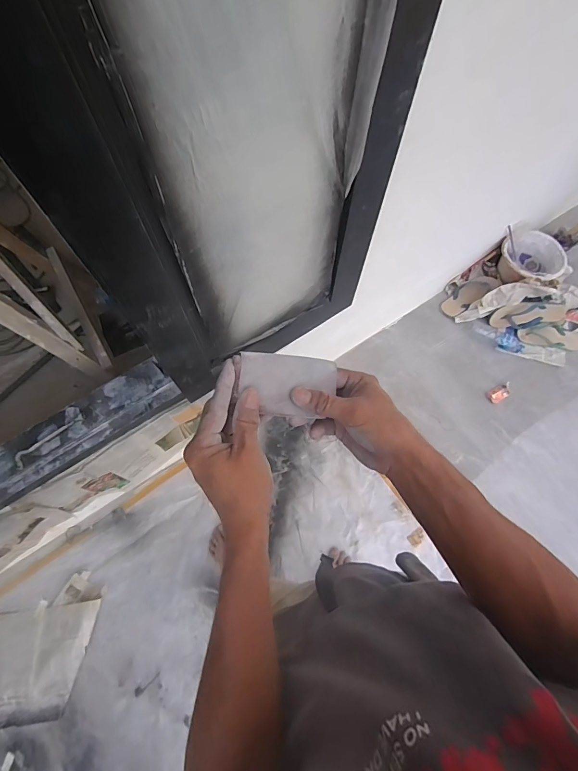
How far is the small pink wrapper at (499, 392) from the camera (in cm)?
150.1
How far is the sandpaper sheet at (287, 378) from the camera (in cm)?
35.2
